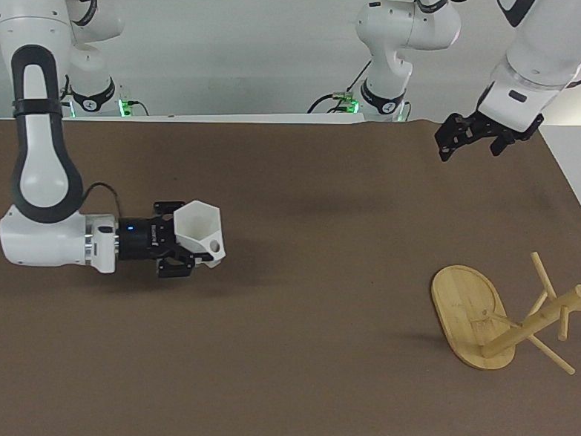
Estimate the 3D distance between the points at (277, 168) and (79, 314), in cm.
57.7
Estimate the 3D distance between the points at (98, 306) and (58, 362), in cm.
12.6
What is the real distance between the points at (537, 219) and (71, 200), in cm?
104.0
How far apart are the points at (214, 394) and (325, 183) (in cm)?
56.3
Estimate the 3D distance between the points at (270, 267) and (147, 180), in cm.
37.8
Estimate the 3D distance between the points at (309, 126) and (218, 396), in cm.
74.0
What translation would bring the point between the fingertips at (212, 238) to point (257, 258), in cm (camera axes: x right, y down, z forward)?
9.0, 5.4, 16.0
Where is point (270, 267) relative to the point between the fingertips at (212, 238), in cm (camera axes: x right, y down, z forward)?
11.9, 7.3, 14.9
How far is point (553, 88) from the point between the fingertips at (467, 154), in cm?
21.0
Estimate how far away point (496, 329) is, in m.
0.899
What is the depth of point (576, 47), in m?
0.516
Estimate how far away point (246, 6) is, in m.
1.626
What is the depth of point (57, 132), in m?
0.651
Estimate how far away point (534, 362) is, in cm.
87.8
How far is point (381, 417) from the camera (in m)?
0.813
